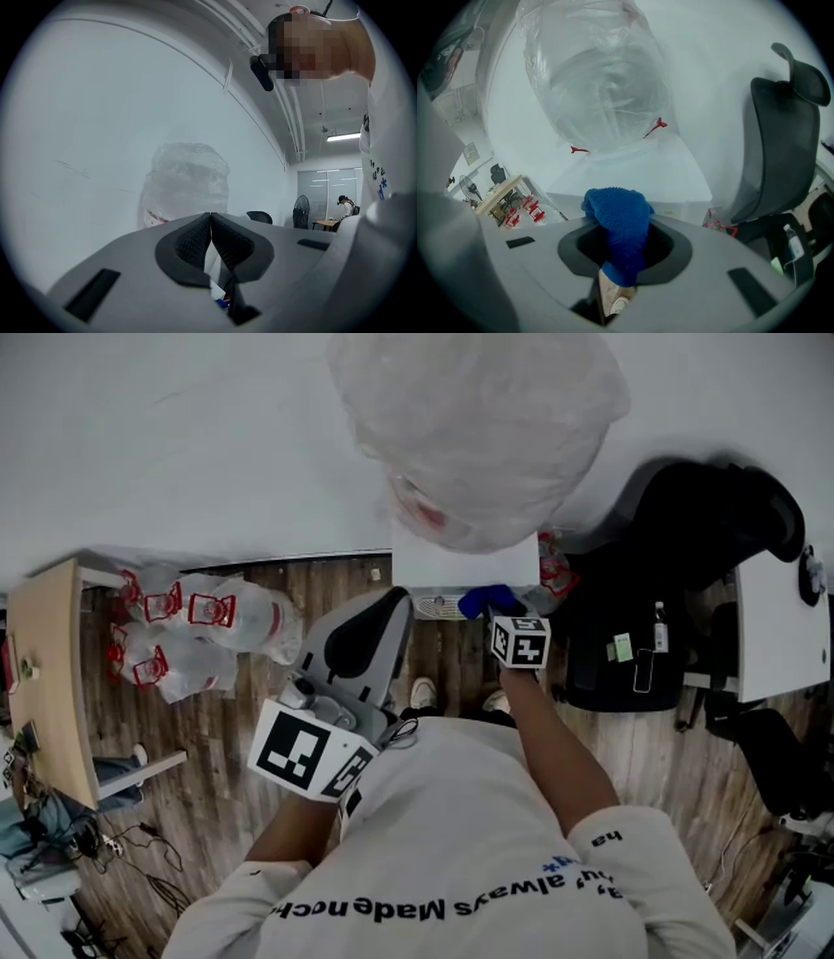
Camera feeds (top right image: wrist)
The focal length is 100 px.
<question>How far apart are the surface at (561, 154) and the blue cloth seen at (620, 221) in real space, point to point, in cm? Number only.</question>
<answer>56.5</answer>
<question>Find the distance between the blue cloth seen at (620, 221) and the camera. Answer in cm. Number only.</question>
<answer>7.0</answer>
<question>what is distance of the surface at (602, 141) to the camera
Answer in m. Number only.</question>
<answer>0.154</answer>
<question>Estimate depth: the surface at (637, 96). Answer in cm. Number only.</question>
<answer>11.0</answer>
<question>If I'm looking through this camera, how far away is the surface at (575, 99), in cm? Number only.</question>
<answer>10.0</answer>
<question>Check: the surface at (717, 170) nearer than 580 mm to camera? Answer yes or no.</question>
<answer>yes</answer>
